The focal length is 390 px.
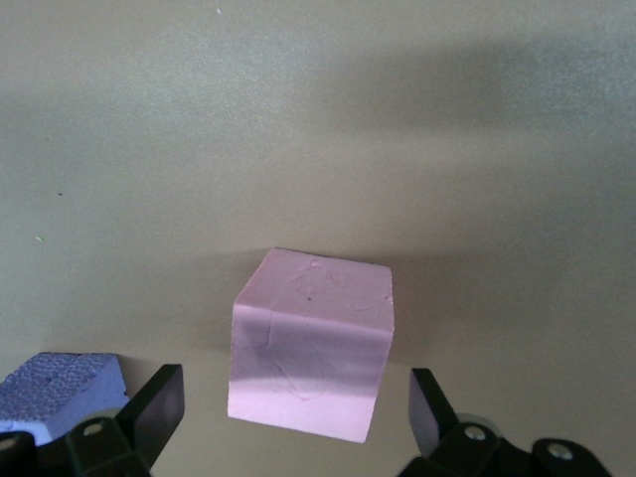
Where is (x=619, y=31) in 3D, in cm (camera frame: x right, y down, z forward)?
(11.8, -8.4, 15.2)

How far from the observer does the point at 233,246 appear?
208 mm

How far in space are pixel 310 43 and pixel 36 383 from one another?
243 millimetres

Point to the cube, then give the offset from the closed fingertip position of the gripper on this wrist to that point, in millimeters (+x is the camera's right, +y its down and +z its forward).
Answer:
(311,343), offset (7, -22, -11)

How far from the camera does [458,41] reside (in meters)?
0.160

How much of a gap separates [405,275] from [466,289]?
0.032 metres

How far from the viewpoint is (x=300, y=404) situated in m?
0.165

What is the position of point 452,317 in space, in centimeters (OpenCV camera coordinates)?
(7.0, 4.0, 20.6)

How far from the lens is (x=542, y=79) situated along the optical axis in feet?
0.528

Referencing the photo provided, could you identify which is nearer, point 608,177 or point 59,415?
point 608,177

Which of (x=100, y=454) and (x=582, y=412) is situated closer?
(x=100, y=454)

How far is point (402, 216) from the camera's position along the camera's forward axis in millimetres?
190

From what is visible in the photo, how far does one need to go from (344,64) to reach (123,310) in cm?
18.8

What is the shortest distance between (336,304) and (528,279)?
103mm

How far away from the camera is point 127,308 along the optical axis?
231mm

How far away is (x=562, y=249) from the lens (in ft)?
0.608

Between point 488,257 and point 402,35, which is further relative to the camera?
point 488,257

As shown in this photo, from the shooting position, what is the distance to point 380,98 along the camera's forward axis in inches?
6.77
